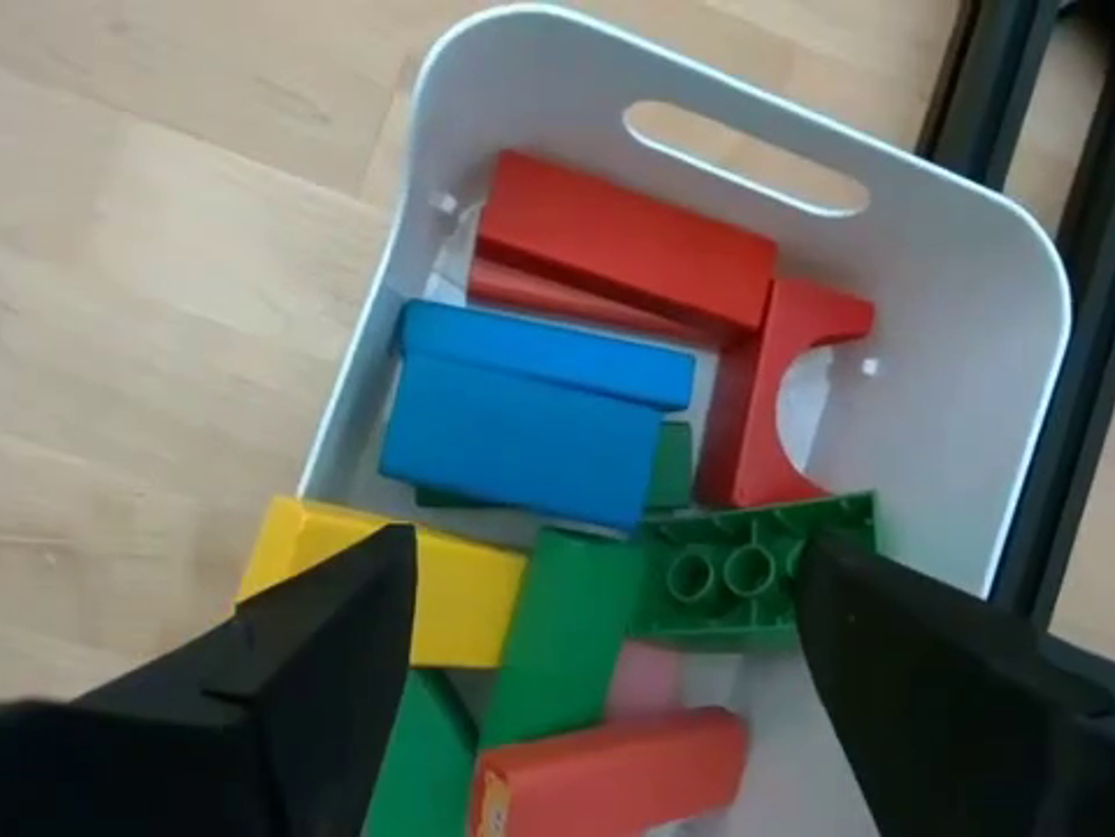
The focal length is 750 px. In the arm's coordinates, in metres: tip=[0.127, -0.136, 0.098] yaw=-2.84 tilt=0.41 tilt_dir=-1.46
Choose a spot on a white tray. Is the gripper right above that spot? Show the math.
White tray: pixel (1004, 259)
Spot straight below the gripper: (566, 514)
Error right in the picture ≈ 0.092 m
Error up in the picture ≈ 0.055 m
Picture right, in the arm's axes = (cos(yaw), sin(yaw)) = (cos(-2.84), sin(-2.84)) = (-0.955, -0.297)
Picture up, in the arm's axes = (-sin(yaw), cos(yaw)) = (0.297, -0.955)
Move = error right × picture right + error up × picture up = 0.092 × (-0.955, -0.297) + 0.055 × (0.297, -0.955) = (-0.072, -0.080) m
Goal = tip + move = (0.127, -0.136) + (-0.072, -0.080) = (0.055, -0.216) m
Distance to move = √((-0.072)² + (-0.080)²) = 0.108 m
Lined up (within 0.02 m)? 0.108 ≥ 0.02, so no
